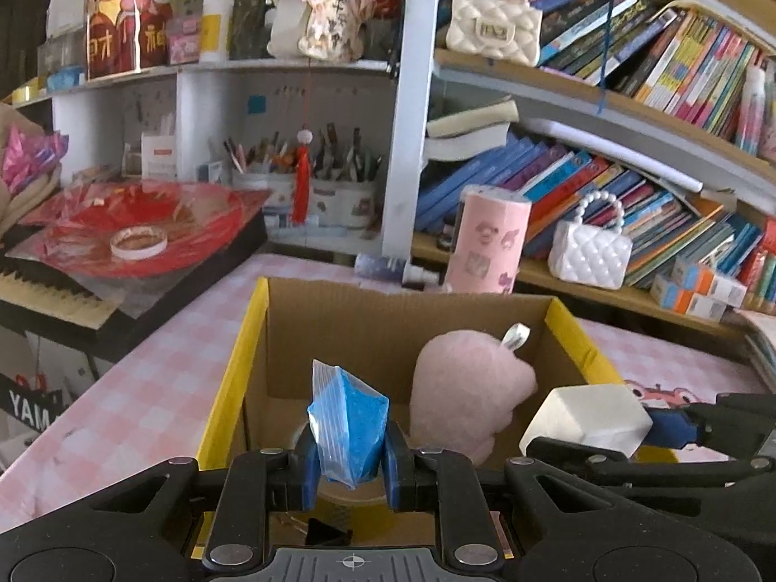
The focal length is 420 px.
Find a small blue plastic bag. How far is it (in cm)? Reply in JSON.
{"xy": [349, 427], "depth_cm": 12.3}
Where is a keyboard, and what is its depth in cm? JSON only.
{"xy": [19, 282], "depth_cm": 47.5}
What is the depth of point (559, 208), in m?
0.550
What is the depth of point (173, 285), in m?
0.441
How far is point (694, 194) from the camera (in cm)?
49.9
